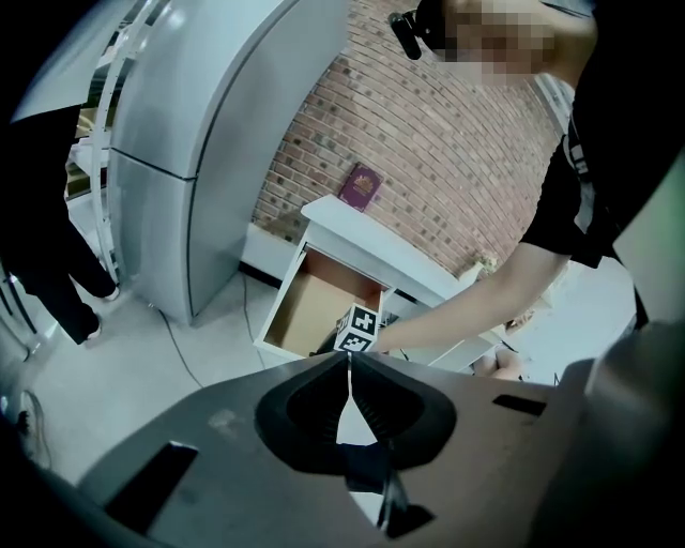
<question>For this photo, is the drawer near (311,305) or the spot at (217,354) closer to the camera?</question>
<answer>The drawer near (311,305).</answer>
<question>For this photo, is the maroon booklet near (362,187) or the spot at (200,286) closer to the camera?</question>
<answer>The spot at (200,286).</answer>
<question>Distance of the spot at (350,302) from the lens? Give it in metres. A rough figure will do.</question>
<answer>Approximately 0.57 m.</answer>
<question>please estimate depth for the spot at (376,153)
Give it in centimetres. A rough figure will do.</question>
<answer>Approximately 73 cm.</answer>
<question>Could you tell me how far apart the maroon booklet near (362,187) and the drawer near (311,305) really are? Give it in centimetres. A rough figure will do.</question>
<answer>Approximately 65 cm.</answer>
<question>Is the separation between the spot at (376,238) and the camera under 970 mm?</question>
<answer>Yes.</answer>
